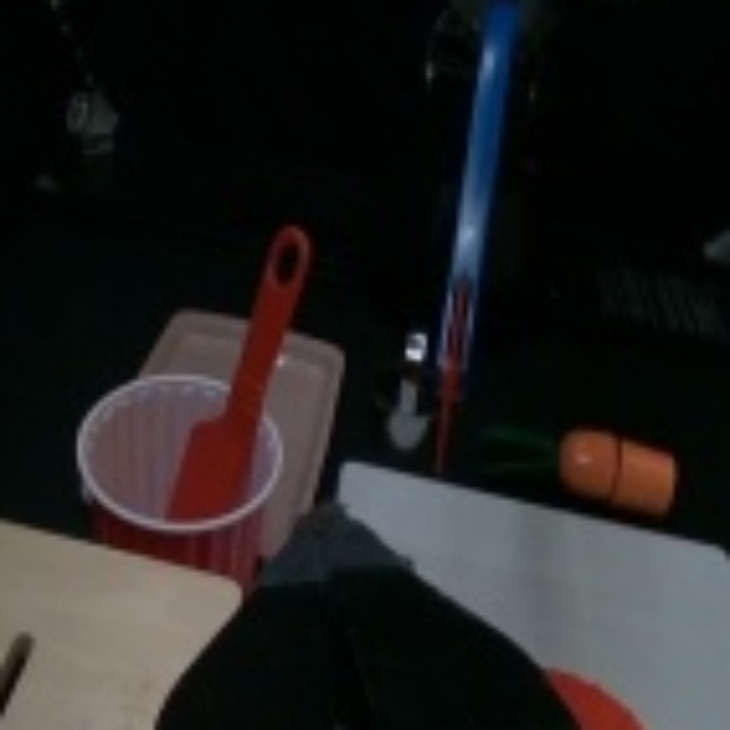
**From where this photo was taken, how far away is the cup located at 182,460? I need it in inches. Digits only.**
16.6

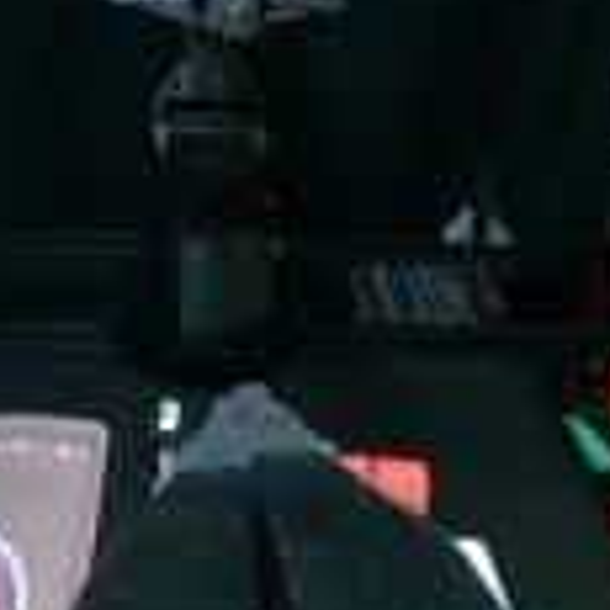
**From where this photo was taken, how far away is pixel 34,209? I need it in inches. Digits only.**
36.8

